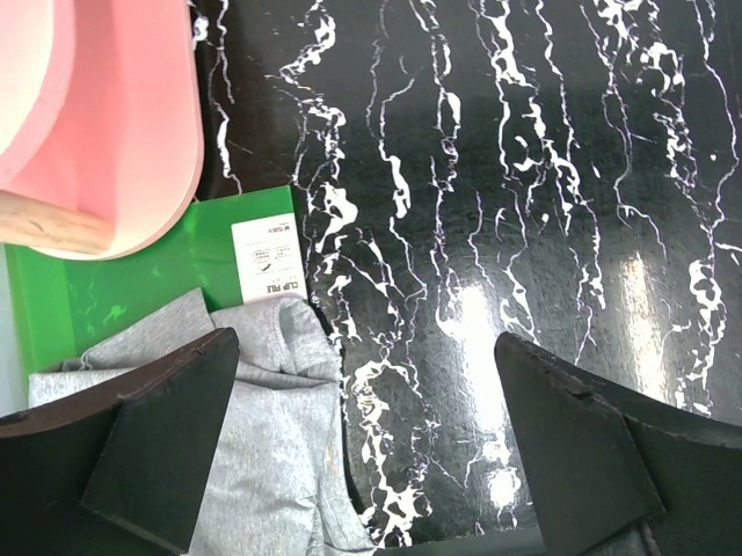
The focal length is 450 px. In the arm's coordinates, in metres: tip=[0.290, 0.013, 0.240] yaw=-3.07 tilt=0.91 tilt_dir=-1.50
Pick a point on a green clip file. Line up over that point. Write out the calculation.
Green clip file: pixel (139, 266)
Where the gripper would land: (366, 316)
Gap right in the image ≈ -0.189 m
Gap up in the image ≈ 0.039 m
Image right, in the arm's axes = (cos(yaw), sin(yaw)) = (cos(-3.07), sin(-3.07)) = (-0.997, -0.072)
Image up, in the arm's axes = (-sin(yaw), cos(yaw)) = (0.072, -0.997)
Move = gap right · image right + gap up · image up = -0.189 · (-0.997, -0.072) + 0.039 · (0.072, -0.997) = (0.191, -0.025) m
New position = tip + move = (0.290, 0.013) + (0.191, -0.025) = (0.481, -0.012) m
Length of the move = √(0.191² + (-0.025)²) = 0.193 m
Lined up to begin with (within 0.02 m)? 0.193 ≥ 0.02, so no
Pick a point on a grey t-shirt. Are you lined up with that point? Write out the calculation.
Grey t-shirt: pixel (267, 440)
Where the gripper would land: (366, 316)
Gap right in the image ≈ -0.069 m
Gap up in the image ≈ -0.088 m
Image right, in the arm's axes = (cos(yaw), sin(yaw)) = (cos(-3.07), sin(-3.07)) = (-0.997, -0.072)
Image up, in the arm's axes = (-sin(yaw), cos(yaw)) = (0.072, -0.997)
Move = gap right · image right + gap up · image up = -0.069 · (-0.997, -0.072) + (-0.088) · (0.072, -0.997) = (0.062, 0.093) m
New position = tip + move = (0.290, 0.013) + (0.062, 0.093) = (0.352, 0.106) m
Length of the move = √(0.062² + 0.093²) = 0.112 m
Lined up (within 0.02 m)? 0.112 ≥ 0.02, so no
